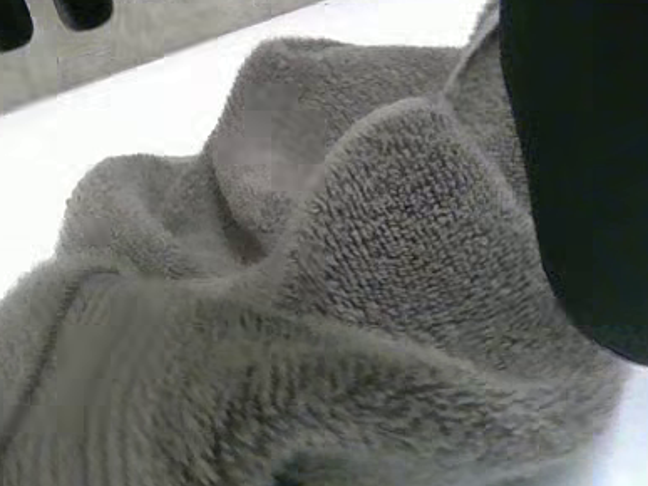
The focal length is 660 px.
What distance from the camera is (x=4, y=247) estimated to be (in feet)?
1.389

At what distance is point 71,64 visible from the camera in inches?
28.30

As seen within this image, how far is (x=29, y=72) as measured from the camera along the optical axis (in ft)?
2.275

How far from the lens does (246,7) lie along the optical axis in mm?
832

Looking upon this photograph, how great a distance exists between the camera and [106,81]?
729 mm

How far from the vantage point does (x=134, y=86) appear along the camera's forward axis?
27.45 inches

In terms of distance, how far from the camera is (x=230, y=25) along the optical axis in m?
0.825
